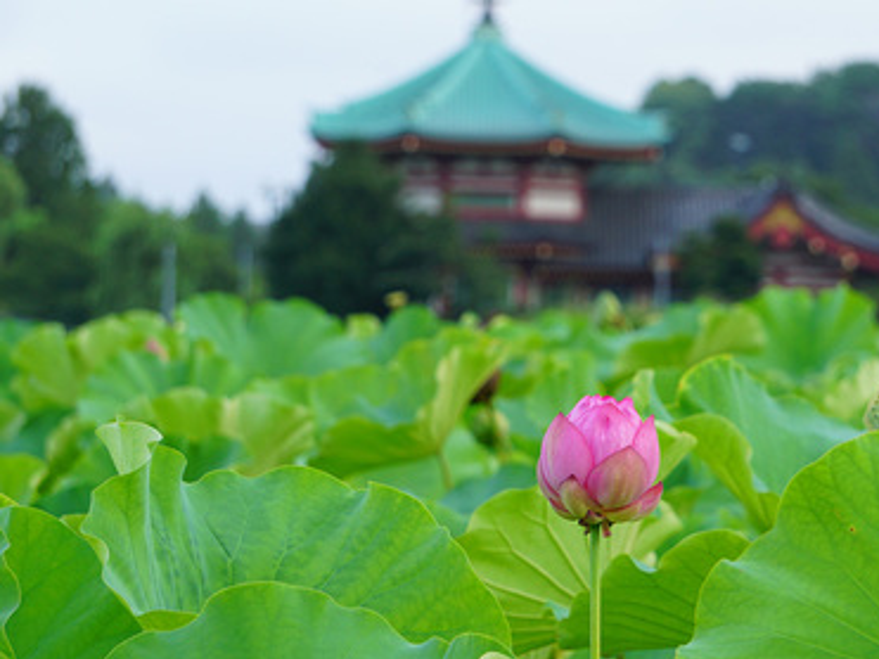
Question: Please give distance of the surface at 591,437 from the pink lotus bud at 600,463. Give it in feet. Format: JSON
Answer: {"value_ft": 0.1}

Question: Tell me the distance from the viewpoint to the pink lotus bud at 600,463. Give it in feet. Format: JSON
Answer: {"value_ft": 7.0}

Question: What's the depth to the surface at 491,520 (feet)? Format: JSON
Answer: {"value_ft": 7.3}

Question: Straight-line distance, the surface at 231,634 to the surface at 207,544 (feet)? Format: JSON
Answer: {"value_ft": 0.4}

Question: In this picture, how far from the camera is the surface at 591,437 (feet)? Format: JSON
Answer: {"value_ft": 7.0}

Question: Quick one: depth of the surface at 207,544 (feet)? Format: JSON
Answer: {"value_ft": 7.1}

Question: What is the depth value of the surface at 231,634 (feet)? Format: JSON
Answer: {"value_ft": 6.9}

